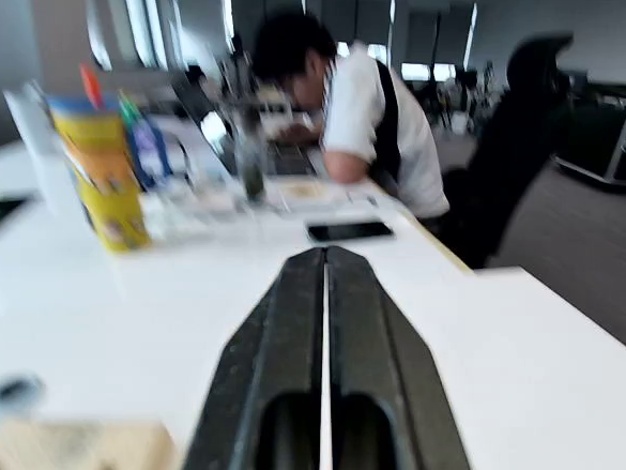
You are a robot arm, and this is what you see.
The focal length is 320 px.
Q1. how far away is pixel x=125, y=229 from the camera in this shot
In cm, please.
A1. Roughly 48.5 centimeters from the viewpoint.

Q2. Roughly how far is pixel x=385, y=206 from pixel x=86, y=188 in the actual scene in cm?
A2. Just about 54.4 centimeters.

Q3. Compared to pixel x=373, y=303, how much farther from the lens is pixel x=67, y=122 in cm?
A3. Pixel x=67, y=122 is 35.1 centimeters farther back.

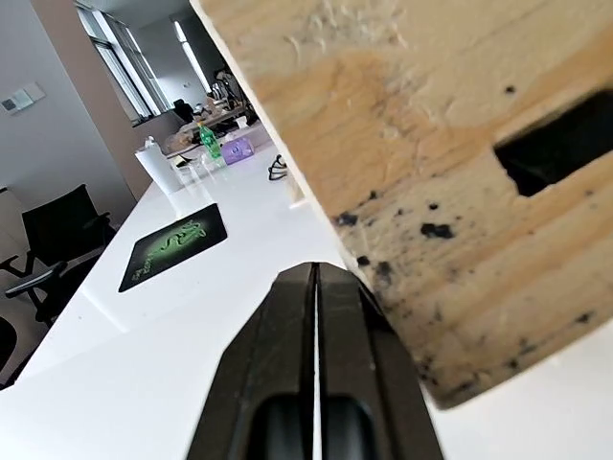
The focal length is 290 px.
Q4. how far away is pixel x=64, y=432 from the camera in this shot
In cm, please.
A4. Roughly 32.7 centimeters from the viewpoint.

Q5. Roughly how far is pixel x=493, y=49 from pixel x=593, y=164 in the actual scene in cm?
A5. Just about 3.7 centimeters.

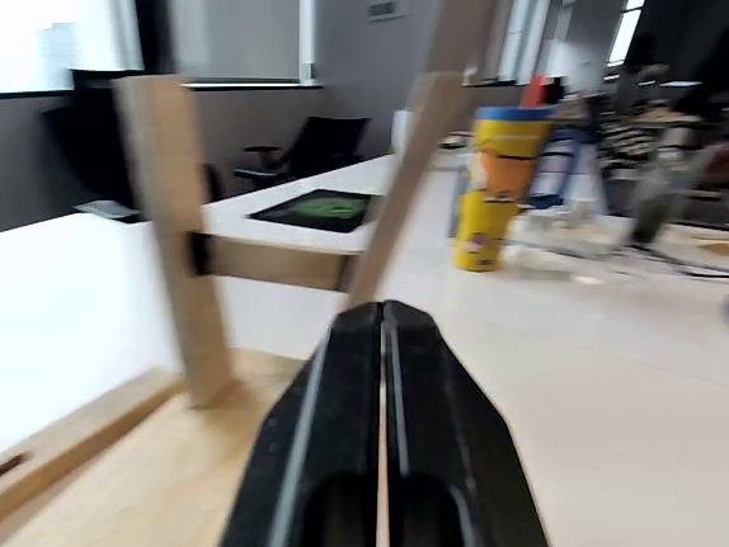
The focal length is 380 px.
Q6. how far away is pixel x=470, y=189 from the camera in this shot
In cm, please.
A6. Roughly 51.9 centimeters from the viewpoint.

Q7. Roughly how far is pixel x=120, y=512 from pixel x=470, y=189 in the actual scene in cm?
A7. Just about 48.2 centimeters.

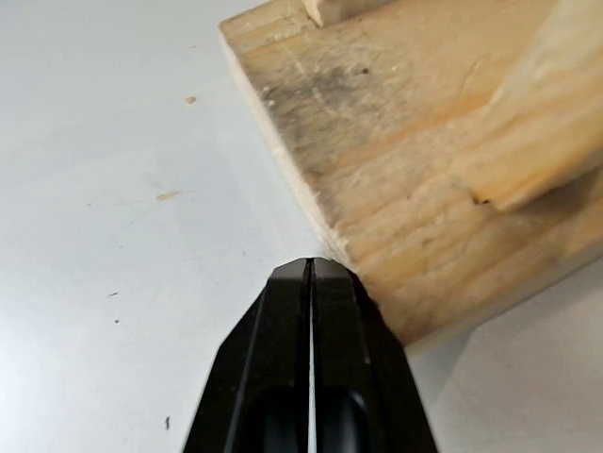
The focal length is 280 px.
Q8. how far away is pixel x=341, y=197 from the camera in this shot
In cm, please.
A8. Roughly 9.3 centimeters from the viewpoint.

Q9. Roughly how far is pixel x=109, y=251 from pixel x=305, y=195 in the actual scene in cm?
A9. Just about 8.7 centimeters.

